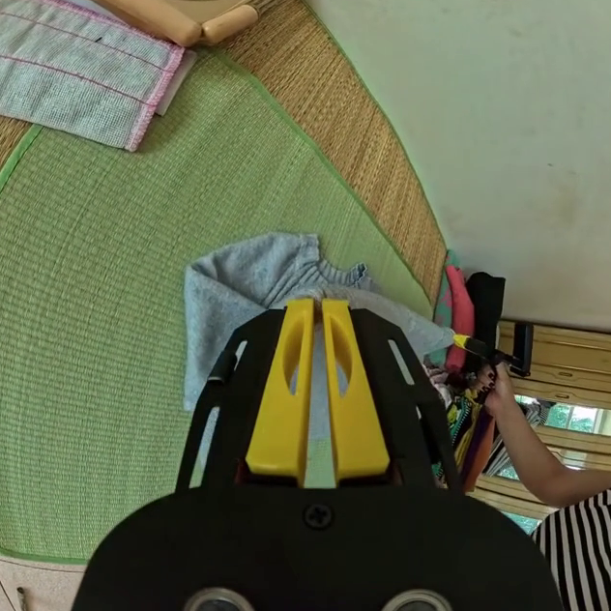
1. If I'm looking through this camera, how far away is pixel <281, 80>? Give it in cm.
roughly 27.2 centimetres
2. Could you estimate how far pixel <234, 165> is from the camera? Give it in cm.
roughly 25.4 centimetres
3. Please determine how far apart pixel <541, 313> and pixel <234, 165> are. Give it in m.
roughly 1.388 metres
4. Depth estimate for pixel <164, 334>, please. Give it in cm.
roughly 22.7 centimetres
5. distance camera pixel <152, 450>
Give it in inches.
roughly 8.6 inches
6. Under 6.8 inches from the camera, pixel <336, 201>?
no
